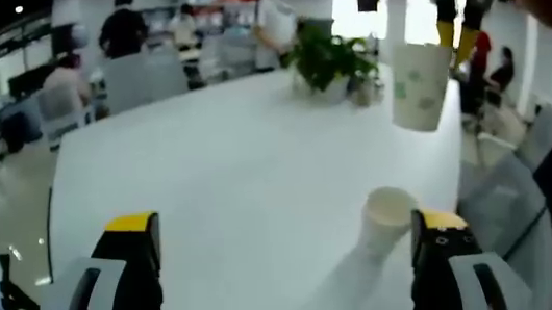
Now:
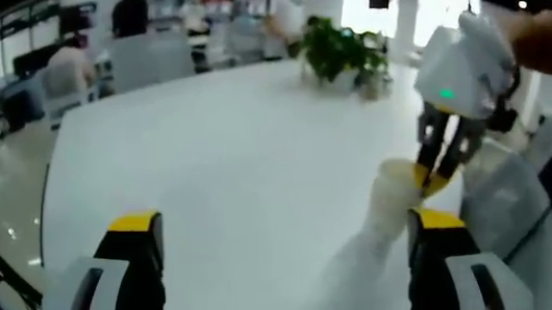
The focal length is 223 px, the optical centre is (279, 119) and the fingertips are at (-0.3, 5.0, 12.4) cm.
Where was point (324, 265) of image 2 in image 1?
[323, 273]
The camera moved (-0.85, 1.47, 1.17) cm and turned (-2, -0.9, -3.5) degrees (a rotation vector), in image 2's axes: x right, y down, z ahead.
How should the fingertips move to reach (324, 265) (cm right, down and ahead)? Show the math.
In image 1: (323, 273)
Lens distortion: too large to triangulate
Depth by eye: about 24.6 cm
Right of the camera: about 6.0 cm
Down from the camera: about 19.5 cm
Offset = (right, down, depth) - fingertips = (6.0, 19.5, 24.6) - (-0.3, 5.0, 12.4) = (6.3, 14.5, 12.2) cm
Between the fingers? no
